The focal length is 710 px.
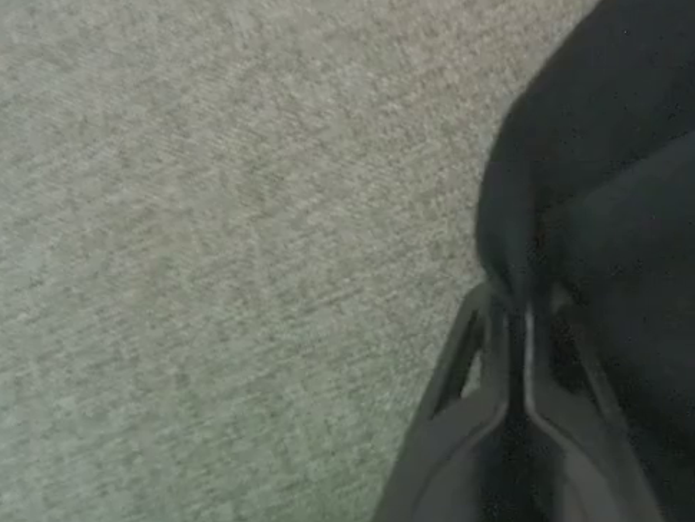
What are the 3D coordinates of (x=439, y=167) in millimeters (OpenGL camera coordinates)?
(15, 16, -124)

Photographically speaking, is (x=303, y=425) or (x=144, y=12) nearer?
(x=303, y=425)

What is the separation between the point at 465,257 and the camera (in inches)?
4.64

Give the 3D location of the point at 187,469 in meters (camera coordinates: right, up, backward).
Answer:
(-0.026, -0.035, -0.133)

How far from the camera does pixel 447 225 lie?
12.1 centimetres

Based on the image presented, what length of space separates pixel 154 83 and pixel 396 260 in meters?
0.066

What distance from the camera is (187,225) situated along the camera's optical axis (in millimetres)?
143

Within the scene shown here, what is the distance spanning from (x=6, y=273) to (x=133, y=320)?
0.107 ft

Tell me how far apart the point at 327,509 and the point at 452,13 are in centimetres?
8.8

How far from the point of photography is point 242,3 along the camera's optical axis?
14.8cm

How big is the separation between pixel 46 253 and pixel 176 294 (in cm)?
3.2

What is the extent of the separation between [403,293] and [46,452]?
0.071 meters

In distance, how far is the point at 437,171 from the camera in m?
0.123

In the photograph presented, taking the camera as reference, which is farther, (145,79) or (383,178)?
(145,79)

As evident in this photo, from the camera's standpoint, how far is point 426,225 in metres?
0.122

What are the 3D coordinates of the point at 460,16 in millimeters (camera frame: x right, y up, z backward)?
(20, 45, -127)

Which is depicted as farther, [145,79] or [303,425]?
[145,79]

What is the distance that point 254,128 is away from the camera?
0.141m

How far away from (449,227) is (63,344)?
7.6cm

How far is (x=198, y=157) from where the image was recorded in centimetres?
14.6

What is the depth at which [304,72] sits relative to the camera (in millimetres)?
139
